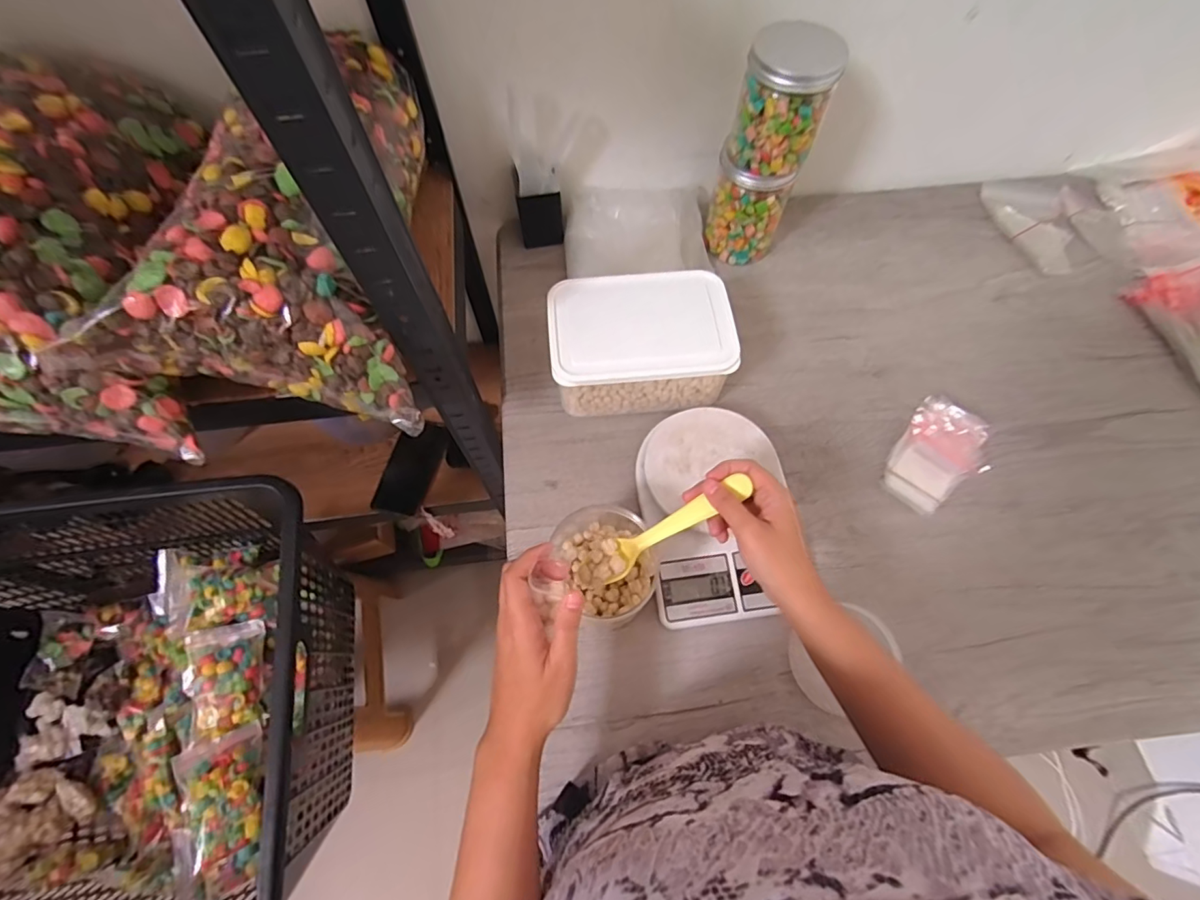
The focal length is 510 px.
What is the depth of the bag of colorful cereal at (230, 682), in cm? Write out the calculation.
Endpoints: (217, 627), (216, 739)
True span ≈ 12.8 cm
Apparent span = √((217 − 216)² + (739 − 627)²) = 112 px
Depth = focal length × true span ÷ apparent span = 510 × 12.8 ÷ 112 = 58.3 cm
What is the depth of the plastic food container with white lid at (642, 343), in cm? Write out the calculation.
Endpoints: (548, 344), (740, 344)
True span ≈ 20.6 cm
Apparent span = 740 − 548 = 192 px
Depth = focal length × true span ÷ apparent span = 510 × 20.6 ÷ 192 = 54.7 cm
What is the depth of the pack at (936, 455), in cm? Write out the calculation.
Endpoints: (965, 410), (908, 505)
True span ≈ 11.6 cm
Apparent span = √((965 − 908)² + (505 − 410)²) = 111 px
Depth = focal length × true span ÷ apparent span = 510 × 11.6 ÷ 111 = 53.3 cm
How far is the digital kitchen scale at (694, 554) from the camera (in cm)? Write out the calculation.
Endpoints: (706, 407), (706, 625)
True span ≈ 21.8 cm
Apparent span = 625 − 407 = 218 px
Depth = focal length × true span ÷ apparent span = 510 × 21.8 ÷ 218 = 51.0 cm
